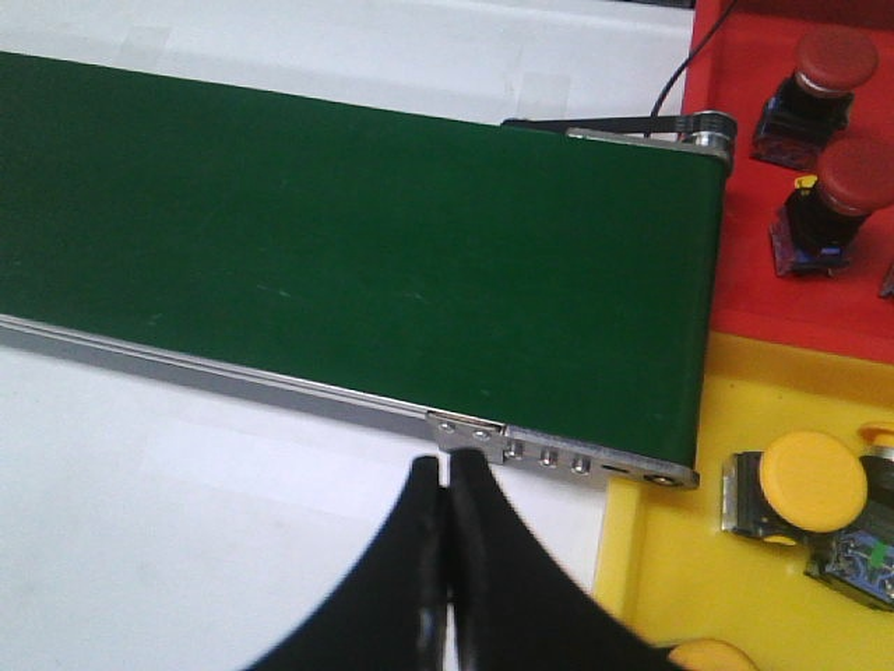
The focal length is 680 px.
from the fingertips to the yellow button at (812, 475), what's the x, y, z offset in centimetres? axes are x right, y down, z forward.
[13.4, 2.6, 14.1]
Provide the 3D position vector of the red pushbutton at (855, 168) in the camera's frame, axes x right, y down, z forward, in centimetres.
[17.7, -6.7, 30.3]
